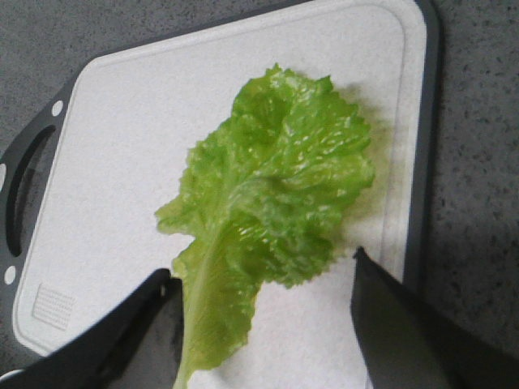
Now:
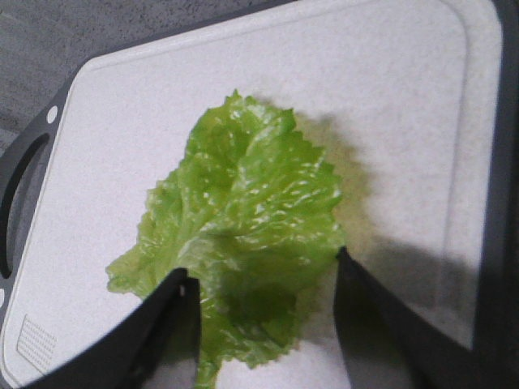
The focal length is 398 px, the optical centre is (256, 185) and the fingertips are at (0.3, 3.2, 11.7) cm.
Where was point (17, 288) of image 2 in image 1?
[29, 263]
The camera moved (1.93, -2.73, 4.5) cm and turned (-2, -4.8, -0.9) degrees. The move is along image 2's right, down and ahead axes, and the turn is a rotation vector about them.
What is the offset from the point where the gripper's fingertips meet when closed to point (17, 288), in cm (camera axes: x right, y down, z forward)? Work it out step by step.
In image 1: (29, 263)
Lens distortion: small
Corrected for the turn = (29, 263) rotated by (2, 4.8, 0.9) degrees = (71, 243)
Shift in x = 71 − 17 = 54 px
Pixels from centre = 71 − 256 = -185 px
Depth = (focal length × move right − pixels from centre × move ahead) ÷ shift = (398 × 1.93 − (-185) × 4.5) ÷ 54 = (768.14 − (-832.5)) ÷ 54 = 1600.64 ÷ 54 = 29.6 cm
Right of the camera ≈ -17.6 cm
Down from the camera ≈ 7.6 cm
From the fingertips = (right, down, depth) − fingertips = (-17.6, 7.6, 29.6) − (0.3, 3.2, 11.7) = (-17.9, 4.4, 17.9) cm
Would the fingertips close on that exact spot? no
